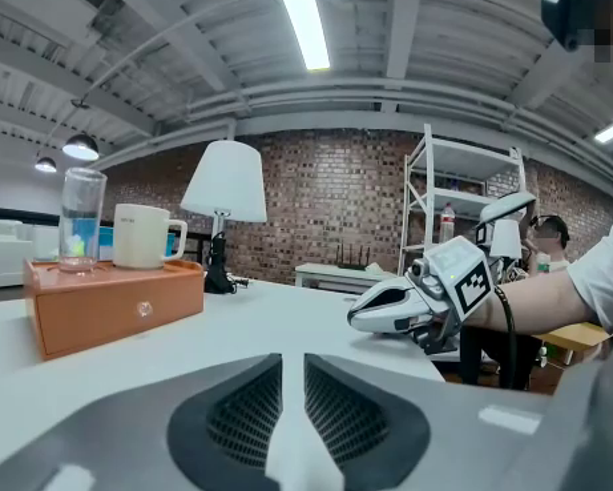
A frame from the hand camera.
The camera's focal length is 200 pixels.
**Question:** Distance of the white mug at (144,236) from camera < 40cm? (Y/N)
**Answer:** Y

**Question:** Let me know the depth of point (286,233).
**Answer:** 230.3cm or so.

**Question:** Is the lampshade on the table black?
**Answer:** No, it's white.

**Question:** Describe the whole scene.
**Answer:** A white table holds an orange box with a drinking glass and a pale mug on top, with a lamp beside it. On the right, an arm extends over the table with a white gripper-like device that has a square black-and-white marker. Behind are a brick wall, metal shelves and another person, under a ceiling with exposed beams and pipes.

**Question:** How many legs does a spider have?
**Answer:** Eight.

**Question:** Which is at a greater distance from the camera, the white table lamp at (224,202) or the orange box at (117,304)?
**Answer:** The white table lamp is the farther one.

**Question:** Am I right that point (399,84) is closer to the camera than point (220,357), or not? (Y/N)
**Answer:** N

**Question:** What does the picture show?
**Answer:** It shows a gripper's view of a white table with a lamp, a mug and a glass on an orange box, and someone's arm with a white device in a brick-walled room.

